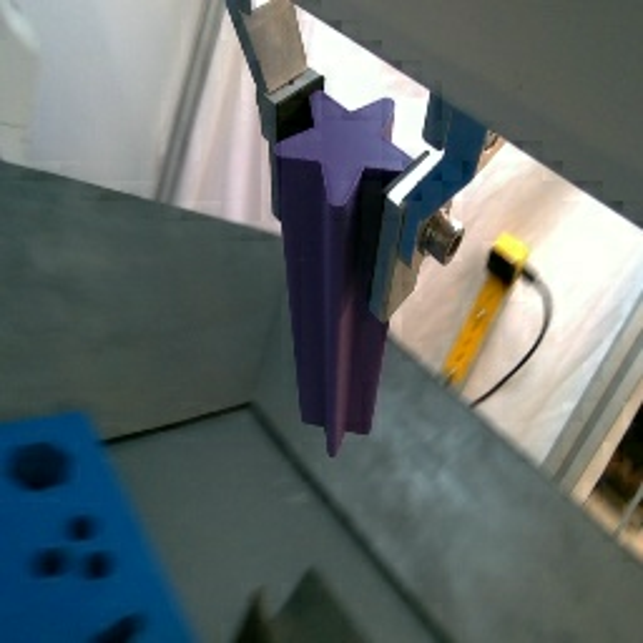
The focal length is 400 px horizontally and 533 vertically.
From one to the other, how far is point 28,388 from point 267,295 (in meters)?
0.34

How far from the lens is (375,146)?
0.397 feet

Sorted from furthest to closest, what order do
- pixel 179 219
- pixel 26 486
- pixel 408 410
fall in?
pixel 408 410 > pixel 179 219 > pixel 26 486

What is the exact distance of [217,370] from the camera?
0.53 meters

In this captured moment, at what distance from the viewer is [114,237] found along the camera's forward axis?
1.409 ft

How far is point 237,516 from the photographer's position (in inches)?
16.52

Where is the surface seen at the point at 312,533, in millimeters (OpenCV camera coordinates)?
(-1, 182, 455)

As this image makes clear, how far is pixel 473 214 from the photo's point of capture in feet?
1.94

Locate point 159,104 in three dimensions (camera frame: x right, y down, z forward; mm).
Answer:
(-371, -397, 938)

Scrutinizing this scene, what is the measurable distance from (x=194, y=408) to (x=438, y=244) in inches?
17.02

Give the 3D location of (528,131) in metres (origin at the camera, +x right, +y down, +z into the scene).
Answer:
(0.039, -0.026, 0.071)

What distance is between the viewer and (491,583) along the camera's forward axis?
0.44 meters

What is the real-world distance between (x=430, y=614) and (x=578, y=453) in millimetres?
263

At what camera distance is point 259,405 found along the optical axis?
56.7cm

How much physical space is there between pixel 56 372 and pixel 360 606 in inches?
13.77

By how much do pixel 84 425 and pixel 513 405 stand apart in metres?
0.56

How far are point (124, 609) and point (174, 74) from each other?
36.72 inches

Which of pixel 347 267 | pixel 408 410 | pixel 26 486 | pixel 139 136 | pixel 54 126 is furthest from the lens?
pixel 139 136

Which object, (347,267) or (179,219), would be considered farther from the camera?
(179,219)

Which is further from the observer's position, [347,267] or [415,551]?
[415,551]

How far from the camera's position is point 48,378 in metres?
0.36

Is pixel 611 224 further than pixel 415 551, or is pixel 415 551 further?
pixel 611 224

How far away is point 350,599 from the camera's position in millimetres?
413
